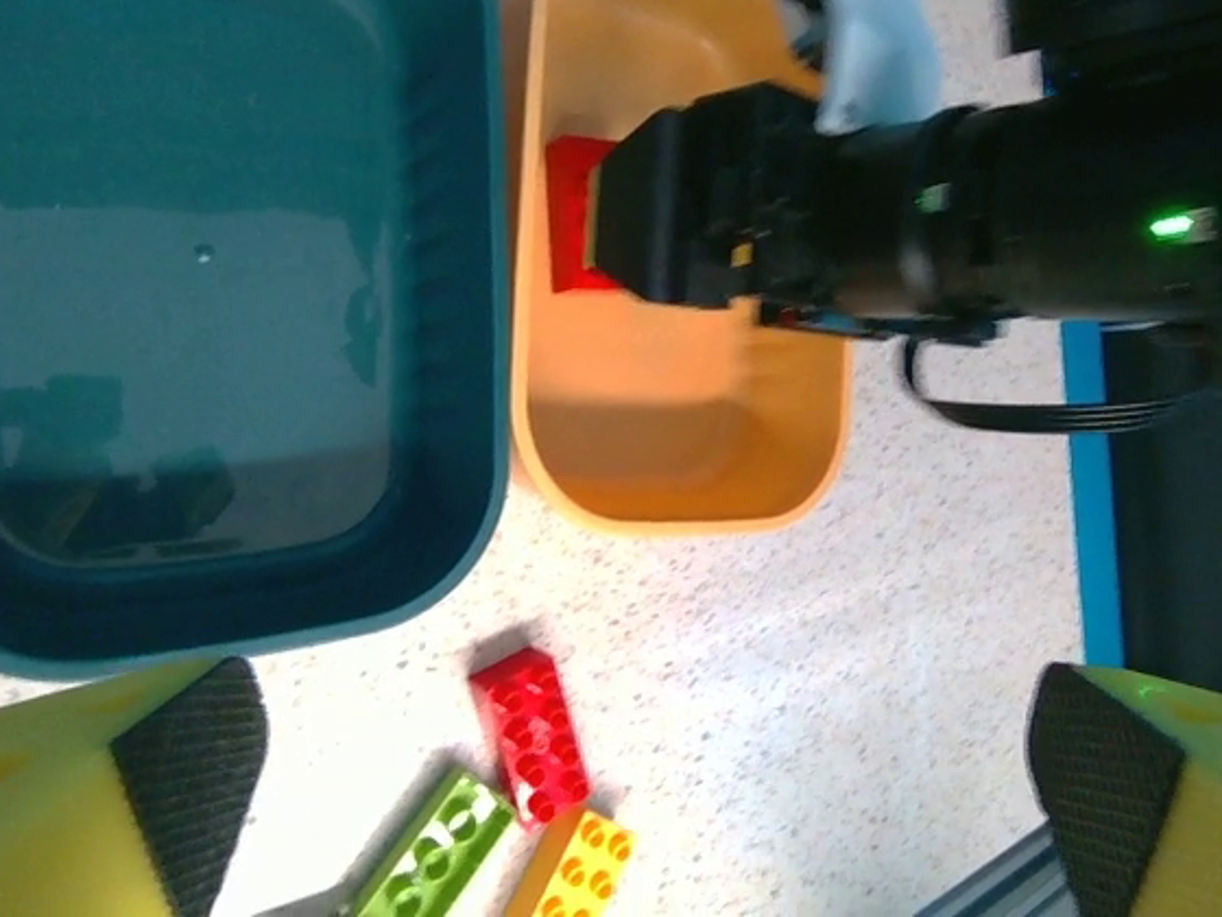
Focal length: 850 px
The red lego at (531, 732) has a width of 0.033 m.
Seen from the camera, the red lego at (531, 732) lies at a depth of 0.334 m.
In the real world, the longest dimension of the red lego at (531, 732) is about 0.066 m.
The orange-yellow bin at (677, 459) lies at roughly 0.398 m from the camera.
